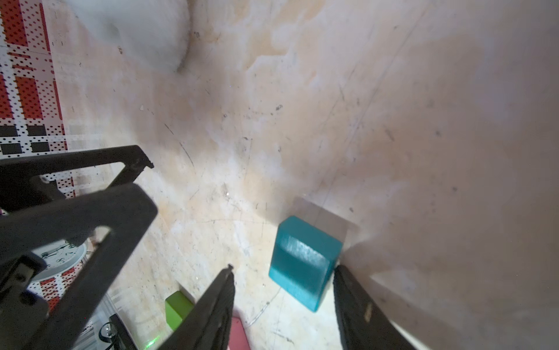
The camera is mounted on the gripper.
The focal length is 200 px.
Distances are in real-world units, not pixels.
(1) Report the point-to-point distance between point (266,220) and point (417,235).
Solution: about 7.5 cm
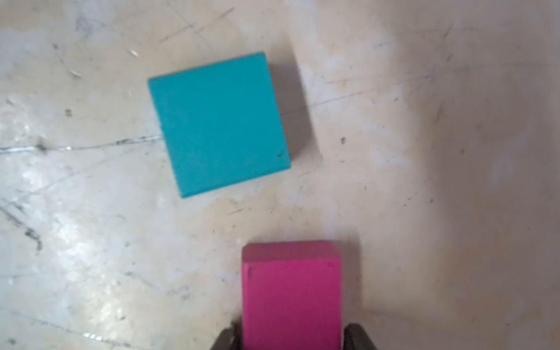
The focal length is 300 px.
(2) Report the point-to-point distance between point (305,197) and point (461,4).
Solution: about 7.8 cm
